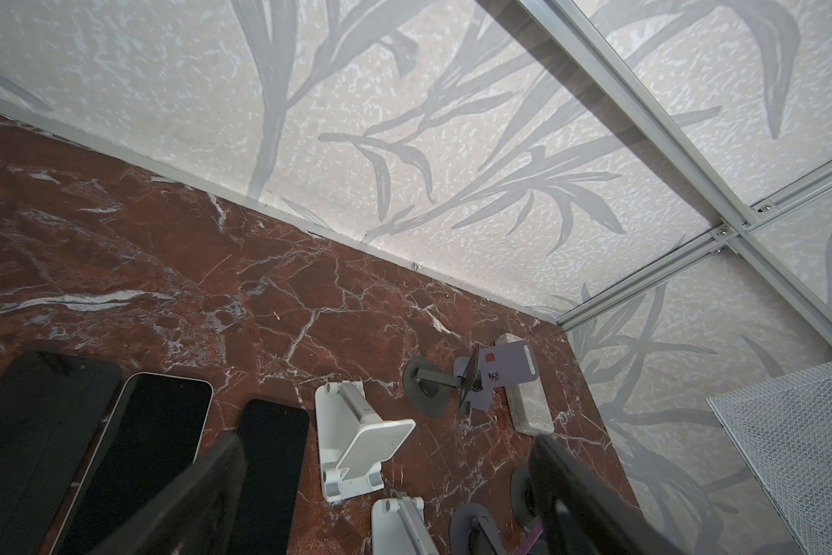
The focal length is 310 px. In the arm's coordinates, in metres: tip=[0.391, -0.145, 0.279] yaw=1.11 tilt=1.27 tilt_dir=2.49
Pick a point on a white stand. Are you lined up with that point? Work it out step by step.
White stand: at (358, 440)
Spot straight below the gripper: (217, 535)
Error right in the image: about 0.082 m
Error up in the image: about 0.061 m
Image right, in the arm's axes = (cos(yaw), sin(yaw)) = (cos(1.11), sin(1.11)) = (0.445, 0.896)
Image up, in the arm's axes = (-sin(yaw), cos(yaw)) = (-0.896, 0.445)
Move = error right * image right + error up * image up = 0.082 * (0.445, 0.896) + 0.061 * (-0.896, 0.445) = (-0.018, 0.101) m
Goal = tip + move = (0.391, -0.145) + (-0.018, 0.101) = (0.373, -0.044) m
Distance to move = sqrt((-0.018)^2 + 0.101^2) = 0.103 m
Lined up (within 0.02 m)? 0.103 >= 0.02, so no
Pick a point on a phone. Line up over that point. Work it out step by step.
Phone: at (149, 442)
Spot straight below the gripper: (217, 535)
Error right in the image: about -0.075 m
Error up in the image: about 0.054 m
Image right, in the arm's axes = (cos(yaw), sin(yaw)) = (cos(1.11), sin(1.11)) = (0.445, 0.896)
Image up, in the arm's axes = (-sin(yaw), cos(yaw)) = (-0.896, 0.445)
Move = error right * image right + error up * image up = -0.075 * (0.445, 0.896) + 0.054 * (-0.896, 0.445) = (-0.082, -0.043) m
Goal = tip + move = (0.391, -0.145) + (-0.082, -0.043) = (0.309, -0.188) m
Distance to move = sqrt((-0.082)^2 + (-0.043)^2) = 0.093 m
Lined up already (within 0.02 m)? 0.093 >= 0.02, so no
